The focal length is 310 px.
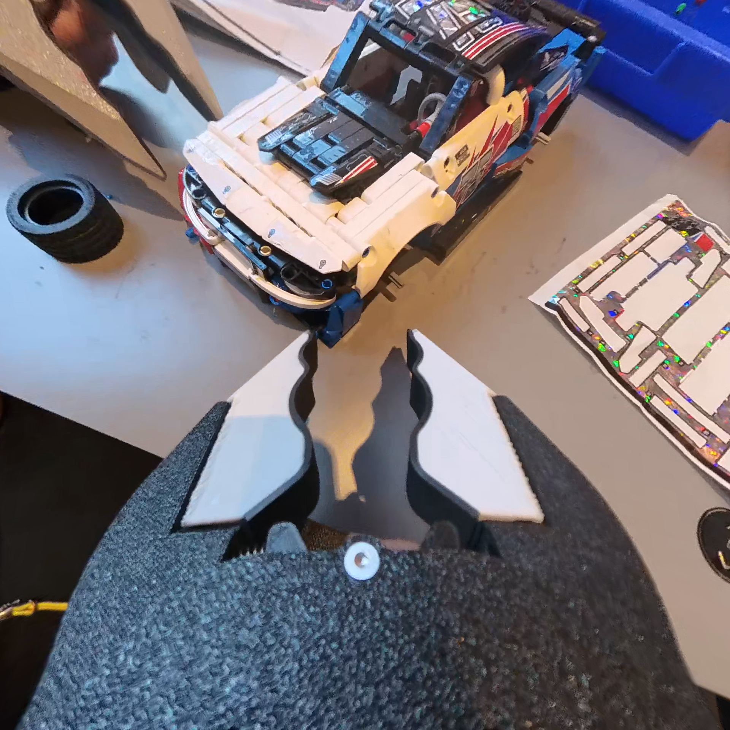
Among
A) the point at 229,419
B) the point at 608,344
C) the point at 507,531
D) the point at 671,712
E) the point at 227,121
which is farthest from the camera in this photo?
the point at 608,344

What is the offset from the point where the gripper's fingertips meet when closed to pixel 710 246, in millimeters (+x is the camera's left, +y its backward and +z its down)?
(-244, -63, -69)

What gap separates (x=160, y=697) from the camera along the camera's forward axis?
0.038 metres

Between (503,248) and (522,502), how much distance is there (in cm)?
18.4

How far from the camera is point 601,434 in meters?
0.167

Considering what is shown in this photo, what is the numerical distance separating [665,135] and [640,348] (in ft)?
0.689

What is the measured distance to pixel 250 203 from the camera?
5.48 inches

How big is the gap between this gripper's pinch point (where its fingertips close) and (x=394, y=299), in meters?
0.044

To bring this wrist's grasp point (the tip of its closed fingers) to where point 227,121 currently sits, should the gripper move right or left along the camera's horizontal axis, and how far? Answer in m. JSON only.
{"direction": "left", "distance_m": 0.067}

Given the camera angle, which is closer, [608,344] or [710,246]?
[608,344]

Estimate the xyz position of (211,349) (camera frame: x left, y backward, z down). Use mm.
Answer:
(83, -165, -8)

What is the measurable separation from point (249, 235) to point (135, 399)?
0.327 feet

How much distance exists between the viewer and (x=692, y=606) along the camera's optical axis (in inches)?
5.65

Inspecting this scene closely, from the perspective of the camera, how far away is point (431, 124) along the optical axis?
5.95 inches

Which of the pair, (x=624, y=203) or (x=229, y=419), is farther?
(x=624, y=203)

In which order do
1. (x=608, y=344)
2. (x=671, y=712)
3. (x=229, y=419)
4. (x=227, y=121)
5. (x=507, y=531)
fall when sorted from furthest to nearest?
(x=608, y=344) → (x=227, y=121) → (x=229, y=419) → (x=507, y=531) → (x=671, y=712)

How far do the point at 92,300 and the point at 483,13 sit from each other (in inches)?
10.20

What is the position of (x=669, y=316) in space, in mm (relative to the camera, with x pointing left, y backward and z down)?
(-193, -194, -30)

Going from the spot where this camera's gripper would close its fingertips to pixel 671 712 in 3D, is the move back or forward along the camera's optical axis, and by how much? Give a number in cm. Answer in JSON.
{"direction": "back", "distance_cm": 11.3}

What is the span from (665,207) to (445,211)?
197 mm

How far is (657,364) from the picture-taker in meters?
0.182

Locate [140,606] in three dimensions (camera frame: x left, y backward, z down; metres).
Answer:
(0.036, -0.049, 0.039)

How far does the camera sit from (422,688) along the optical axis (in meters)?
0.039

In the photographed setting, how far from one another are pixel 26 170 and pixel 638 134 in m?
0.446

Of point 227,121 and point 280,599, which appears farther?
point 227,121

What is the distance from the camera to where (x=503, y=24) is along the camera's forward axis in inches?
6.28

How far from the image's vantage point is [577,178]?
229mm
